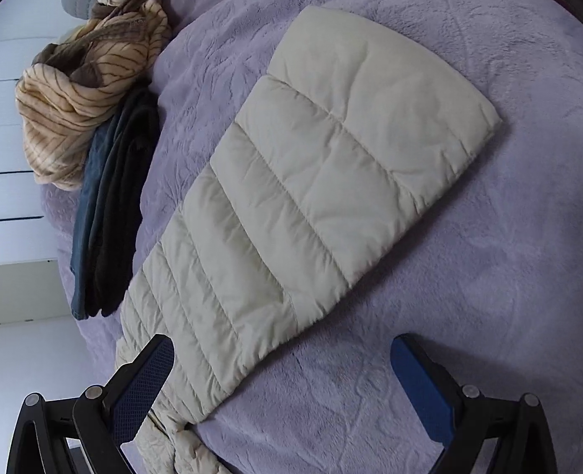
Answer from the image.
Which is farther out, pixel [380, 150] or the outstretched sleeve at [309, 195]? the outstretched sleeve at [309, 195]
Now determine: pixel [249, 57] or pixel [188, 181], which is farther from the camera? pixel [188, 181]
